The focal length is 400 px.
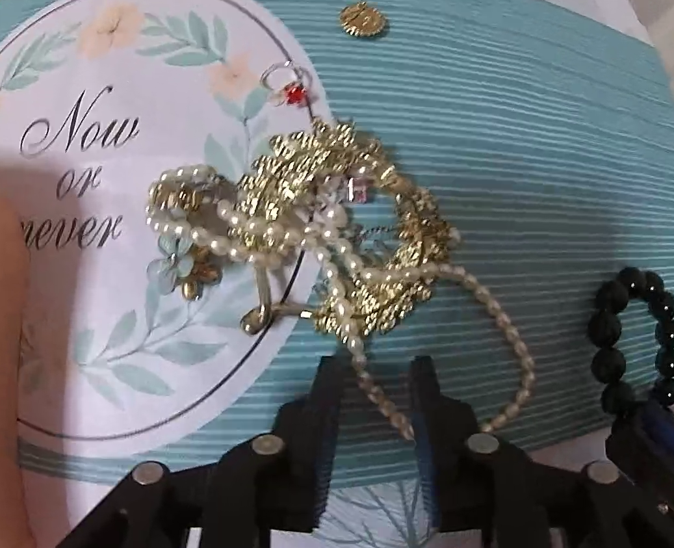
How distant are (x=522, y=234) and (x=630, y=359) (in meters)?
0.09

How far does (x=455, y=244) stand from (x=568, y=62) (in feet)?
0.44

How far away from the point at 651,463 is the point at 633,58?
0.25 m

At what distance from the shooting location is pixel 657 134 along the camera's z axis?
0.580 feet

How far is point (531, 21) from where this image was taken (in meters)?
0.17

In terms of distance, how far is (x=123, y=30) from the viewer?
0.14 metres

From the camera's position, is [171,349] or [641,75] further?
[641,75]

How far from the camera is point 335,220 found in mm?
140

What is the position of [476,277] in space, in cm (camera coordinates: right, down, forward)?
(5.3, 0.2, 14.7)

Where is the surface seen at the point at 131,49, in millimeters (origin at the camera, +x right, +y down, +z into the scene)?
(-94, -97, 140)

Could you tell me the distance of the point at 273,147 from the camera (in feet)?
0.47

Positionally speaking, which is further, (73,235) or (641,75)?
(641,75)

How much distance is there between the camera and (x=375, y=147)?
5.74 inches

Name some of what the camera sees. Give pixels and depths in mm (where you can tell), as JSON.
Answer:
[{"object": "pearl bracelet", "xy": [491, 364]}, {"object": "patterned cloth", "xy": [518, 125], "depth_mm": 158}, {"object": "red stone", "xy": [291, 88], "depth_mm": 147}]

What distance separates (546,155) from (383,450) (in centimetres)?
14.5

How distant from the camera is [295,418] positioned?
3.60 inches

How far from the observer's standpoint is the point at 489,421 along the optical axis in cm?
14.0
